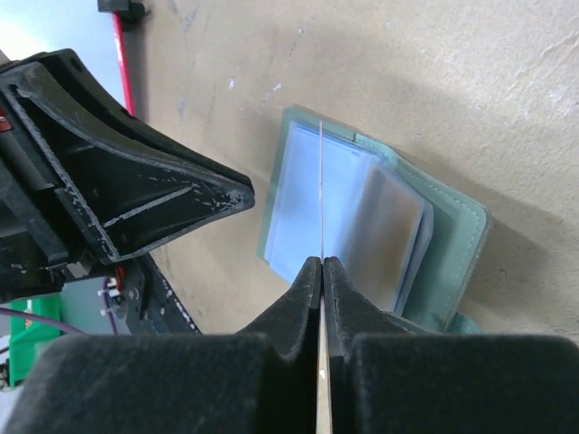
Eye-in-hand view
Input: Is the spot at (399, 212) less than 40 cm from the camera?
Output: Yes.
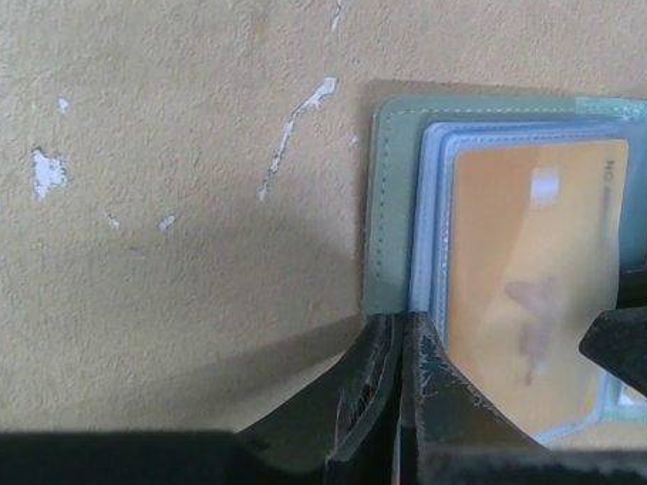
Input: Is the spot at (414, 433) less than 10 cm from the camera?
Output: Yes.
